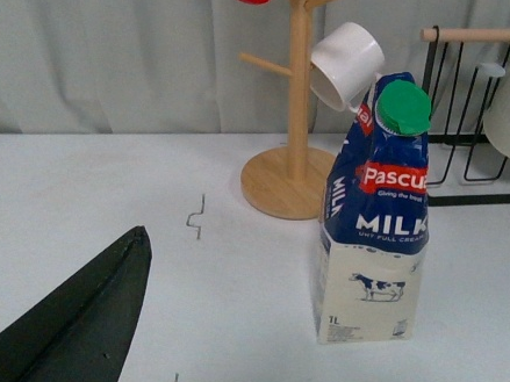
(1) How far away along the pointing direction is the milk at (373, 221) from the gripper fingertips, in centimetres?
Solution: 14.0 cm
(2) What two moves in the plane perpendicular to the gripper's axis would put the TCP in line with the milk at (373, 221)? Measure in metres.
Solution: right by 0.042 m and down by 0.116 m
